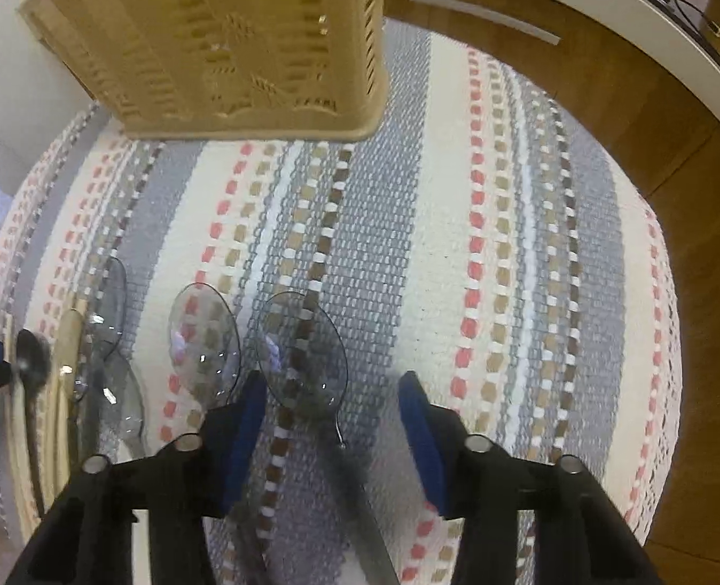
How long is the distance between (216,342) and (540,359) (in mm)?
146

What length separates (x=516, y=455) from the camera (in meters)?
0.119

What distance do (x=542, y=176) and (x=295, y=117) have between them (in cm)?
13.5

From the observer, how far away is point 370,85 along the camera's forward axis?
139 mm

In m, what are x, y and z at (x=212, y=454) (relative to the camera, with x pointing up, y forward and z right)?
(-0.040, 0.069, -0.036)

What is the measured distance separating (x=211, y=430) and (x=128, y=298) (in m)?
0.111

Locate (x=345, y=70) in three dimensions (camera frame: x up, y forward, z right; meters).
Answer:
(0.096, 0.119, -0.004)

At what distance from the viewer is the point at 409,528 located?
0.113m

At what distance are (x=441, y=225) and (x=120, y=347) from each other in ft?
0.565

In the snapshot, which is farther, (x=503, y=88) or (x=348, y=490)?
(x=503, y=88)

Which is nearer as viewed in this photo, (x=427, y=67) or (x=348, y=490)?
(x=348, y=490)

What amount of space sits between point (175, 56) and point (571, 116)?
0.771 ft

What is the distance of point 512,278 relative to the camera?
0.140 meters

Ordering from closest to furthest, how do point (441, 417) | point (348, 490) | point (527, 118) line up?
point (441, 417) < point (348, 490) < point (527, 118)

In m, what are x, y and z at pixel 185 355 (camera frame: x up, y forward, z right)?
(-0.029, 0.135, -0.080)

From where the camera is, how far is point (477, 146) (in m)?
0.159

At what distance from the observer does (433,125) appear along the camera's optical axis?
164 millimetres

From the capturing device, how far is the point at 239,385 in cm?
13.1

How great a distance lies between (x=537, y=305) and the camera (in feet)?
0.446

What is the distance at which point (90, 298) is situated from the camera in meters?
0.144

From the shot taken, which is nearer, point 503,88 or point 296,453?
point 296,453

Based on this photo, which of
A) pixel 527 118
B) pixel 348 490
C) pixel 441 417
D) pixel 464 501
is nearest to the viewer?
pixel 464 501
